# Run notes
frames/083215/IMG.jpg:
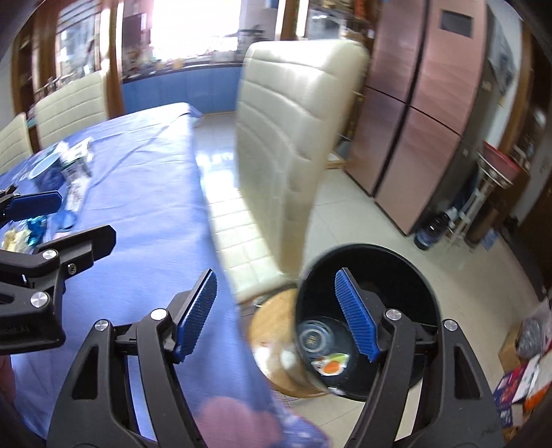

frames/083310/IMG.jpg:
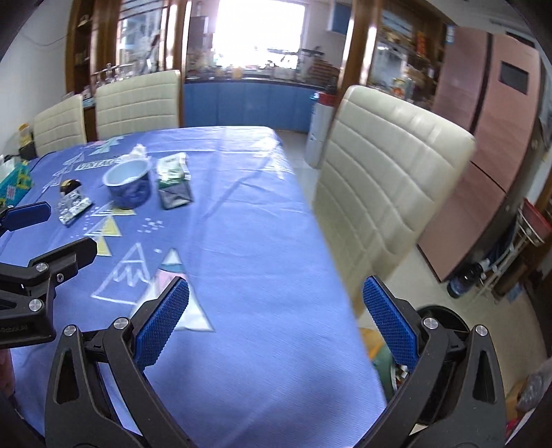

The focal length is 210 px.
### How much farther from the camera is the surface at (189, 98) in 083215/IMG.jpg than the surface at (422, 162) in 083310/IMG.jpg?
2157 mm

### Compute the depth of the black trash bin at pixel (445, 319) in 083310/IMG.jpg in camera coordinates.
264 mm

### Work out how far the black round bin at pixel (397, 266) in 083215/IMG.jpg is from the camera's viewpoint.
281 mm

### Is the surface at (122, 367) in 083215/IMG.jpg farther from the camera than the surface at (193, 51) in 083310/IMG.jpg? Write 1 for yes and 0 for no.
0

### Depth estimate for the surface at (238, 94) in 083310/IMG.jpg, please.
2539 mm

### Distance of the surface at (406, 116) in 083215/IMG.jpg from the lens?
1011 mm

